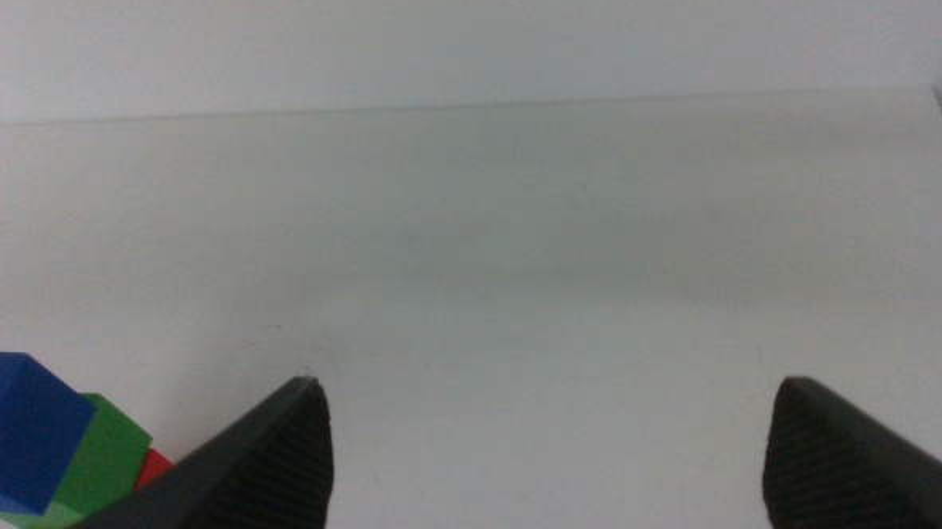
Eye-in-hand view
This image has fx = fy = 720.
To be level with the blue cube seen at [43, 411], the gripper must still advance 16.0 cm.
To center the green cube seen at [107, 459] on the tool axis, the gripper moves 19.4 cm to the left and 13.9 cm down.
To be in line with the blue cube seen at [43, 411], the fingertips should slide 20.3 cm to the left.
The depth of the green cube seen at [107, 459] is 33.9 cm.
